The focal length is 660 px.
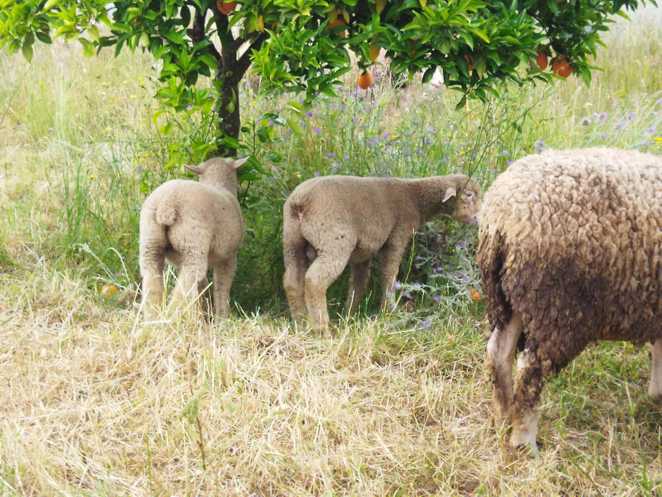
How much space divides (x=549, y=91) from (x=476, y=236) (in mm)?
3189

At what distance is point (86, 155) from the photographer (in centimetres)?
603

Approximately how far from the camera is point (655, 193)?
2.89 metres

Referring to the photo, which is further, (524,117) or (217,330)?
(524,117)

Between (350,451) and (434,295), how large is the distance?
1.53 metres

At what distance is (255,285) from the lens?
16.1 ft

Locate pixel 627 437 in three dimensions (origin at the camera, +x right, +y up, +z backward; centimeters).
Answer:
(148, -95, -331)

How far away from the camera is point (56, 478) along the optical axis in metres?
2.90

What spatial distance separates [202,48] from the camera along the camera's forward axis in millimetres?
3975

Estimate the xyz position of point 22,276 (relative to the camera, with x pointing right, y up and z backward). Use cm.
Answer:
(-220, -20, -471)

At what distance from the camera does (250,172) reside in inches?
203

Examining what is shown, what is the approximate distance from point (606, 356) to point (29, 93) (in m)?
6.71

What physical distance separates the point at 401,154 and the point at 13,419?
3.42 meters

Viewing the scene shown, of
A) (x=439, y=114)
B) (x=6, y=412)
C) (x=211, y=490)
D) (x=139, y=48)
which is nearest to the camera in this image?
(x=211, y=490)

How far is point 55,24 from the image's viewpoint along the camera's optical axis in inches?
147

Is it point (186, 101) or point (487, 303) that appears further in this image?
point (186, 101)

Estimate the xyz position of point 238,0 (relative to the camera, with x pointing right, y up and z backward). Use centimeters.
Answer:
(-49, 131, -349)

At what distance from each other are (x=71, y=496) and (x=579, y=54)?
12.2ft

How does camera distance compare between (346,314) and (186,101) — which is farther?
(346,314)

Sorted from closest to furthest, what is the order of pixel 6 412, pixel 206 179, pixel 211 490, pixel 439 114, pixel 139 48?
pixel 211 490, pixel 6 412, pixel 206 179, pixel 439 114, pixel 139 48

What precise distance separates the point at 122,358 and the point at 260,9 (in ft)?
6.76

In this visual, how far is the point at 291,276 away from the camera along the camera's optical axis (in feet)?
14.1

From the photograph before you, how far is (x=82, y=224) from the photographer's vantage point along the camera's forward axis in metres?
5.10
